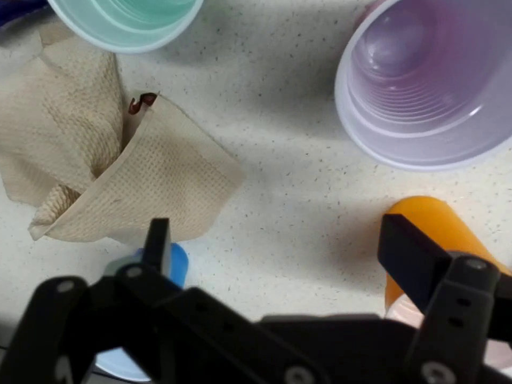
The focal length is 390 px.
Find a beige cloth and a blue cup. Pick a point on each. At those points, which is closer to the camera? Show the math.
Beige cloth: at (47, 119), depth ≈ 31.0 cm
Blue cup: at (126, 25), depth ≈ 22.3 cm
Depths: 22.3 < 31.0
Closer to the camera: blue cup
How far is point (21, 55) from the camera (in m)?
0.352
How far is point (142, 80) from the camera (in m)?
0.338
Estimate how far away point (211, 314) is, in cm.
8.9
